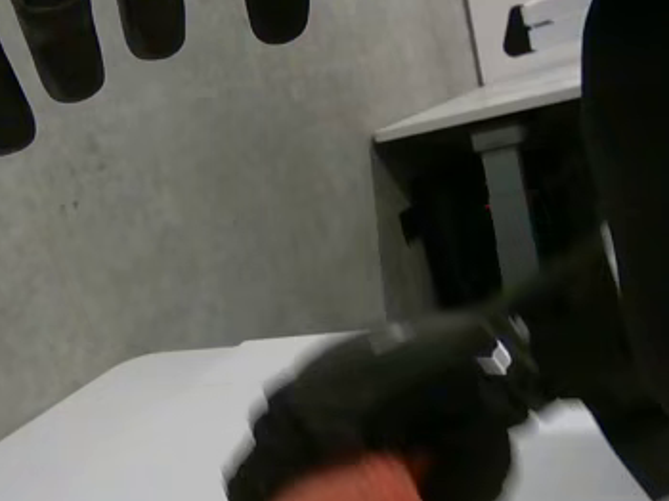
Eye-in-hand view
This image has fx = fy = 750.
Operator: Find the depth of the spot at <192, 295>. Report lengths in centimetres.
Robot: 110.6 centimetres
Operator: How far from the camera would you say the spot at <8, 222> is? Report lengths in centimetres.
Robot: 82.7 centimetres
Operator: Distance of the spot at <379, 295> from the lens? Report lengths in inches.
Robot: 68.1 inches
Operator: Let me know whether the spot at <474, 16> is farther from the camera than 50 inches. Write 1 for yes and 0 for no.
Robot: 1
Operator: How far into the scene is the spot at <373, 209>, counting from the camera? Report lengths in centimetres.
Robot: 175.4 centimetres
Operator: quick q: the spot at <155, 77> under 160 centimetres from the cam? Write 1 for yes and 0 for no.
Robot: 1
